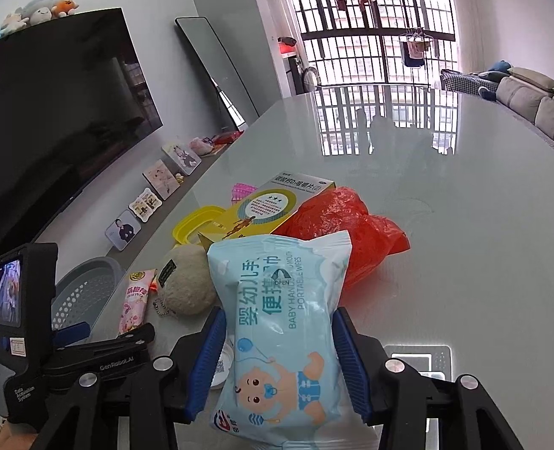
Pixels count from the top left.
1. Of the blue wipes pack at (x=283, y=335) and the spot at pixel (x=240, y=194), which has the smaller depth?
The blue wipes pack at (x=283, y=335), I think.
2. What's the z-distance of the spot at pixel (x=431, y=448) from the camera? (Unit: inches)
3.9 inches from the camera.
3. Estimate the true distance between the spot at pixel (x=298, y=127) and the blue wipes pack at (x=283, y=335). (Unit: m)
0.582 meters
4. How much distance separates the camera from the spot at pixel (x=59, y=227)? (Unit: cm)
Maybe 81.2 centimeters.
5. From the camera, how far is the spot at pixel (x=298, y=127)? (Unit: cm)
The camera is 60.1 centimeters from the spot at pixel (x=298, y=127).
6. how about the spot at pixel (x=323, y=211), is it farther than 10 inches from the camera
No.
